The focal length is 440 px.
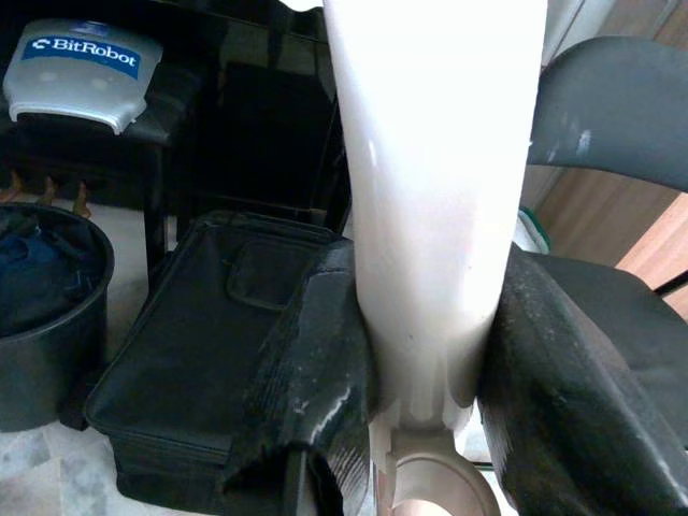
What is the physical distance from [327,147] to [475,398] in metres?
0.919

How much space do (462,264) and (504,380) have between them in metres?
0.018

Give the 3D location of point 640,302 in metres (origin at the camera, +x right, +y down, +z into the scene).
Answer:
(0.515, 0.098, 0.769)

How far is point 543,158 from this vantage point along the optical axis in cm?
59.4

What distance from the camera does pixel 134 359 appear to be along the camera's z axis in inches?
22.33

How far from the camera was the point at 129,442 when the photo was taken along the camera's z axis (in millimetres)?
509

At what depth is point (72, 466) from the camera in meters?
0.680

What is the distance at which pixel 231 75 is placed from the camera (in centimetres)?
83.0

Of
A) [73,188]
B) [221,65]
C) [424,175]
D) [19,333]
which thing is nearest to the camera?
[424,175]

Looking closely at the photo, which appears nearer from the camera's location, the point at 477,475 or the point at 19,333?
the point at 477,475

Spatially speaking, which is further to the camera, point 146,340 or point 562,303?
point 146,340

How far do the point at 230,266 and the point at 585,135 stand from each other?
1.960ft

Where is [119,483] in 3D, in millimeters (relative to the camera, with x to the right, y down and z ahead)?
(-355, 364, 660)

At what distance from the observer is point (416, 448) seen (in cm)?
6.9

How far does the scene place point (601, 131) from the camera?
0.602 m

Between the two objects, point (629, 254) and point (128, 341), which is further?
point (629, 254)

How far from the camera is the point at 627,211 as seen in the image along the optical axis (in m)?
1.056

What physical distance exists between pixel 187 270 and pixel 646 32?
1.095 metres

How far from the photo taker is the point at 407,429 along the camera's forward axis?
7.1cm

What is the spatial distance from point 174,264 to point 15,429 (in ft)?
1.172

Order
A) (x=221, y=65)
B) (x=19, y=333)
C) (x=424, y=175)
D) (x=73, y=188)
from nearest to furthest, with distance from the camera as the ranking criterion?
(x=424, y=175), (x=19, y=333), (x=221, y=65), (x=73, y=188)

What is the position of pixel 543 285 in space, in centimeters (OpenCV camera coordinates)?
(2.9, 0.6, 6.4)

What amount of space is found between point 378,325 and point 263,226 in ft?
2.684
